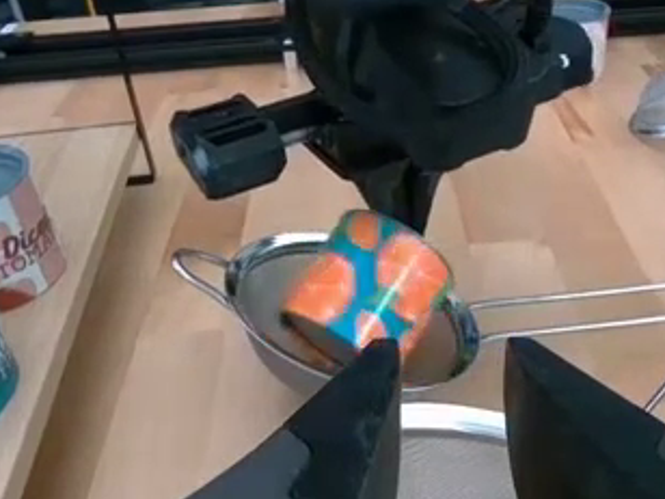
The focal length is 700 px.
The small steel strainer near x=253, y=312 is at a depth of 30.3 centimeters.
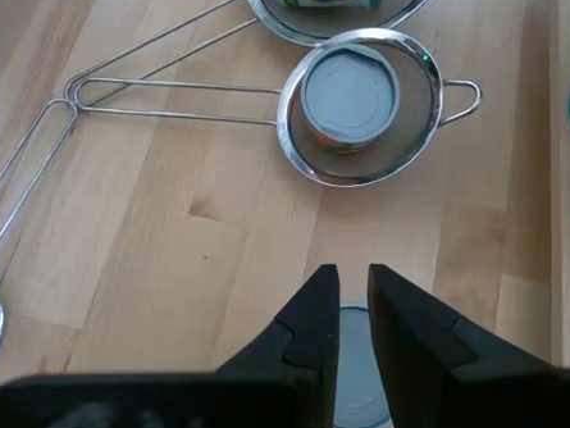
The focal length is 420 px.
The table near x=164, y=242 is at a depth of 30.3 centimeters.
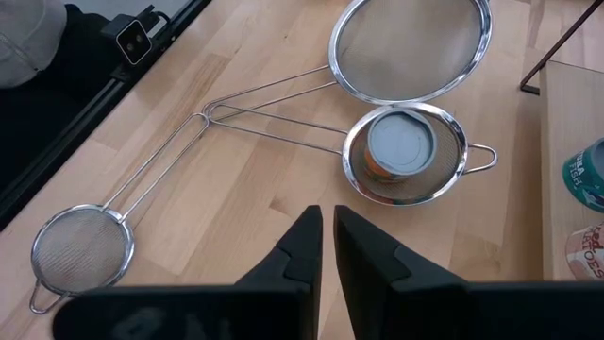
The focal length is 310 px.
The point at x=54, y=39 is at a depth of 46.3 centimeters.
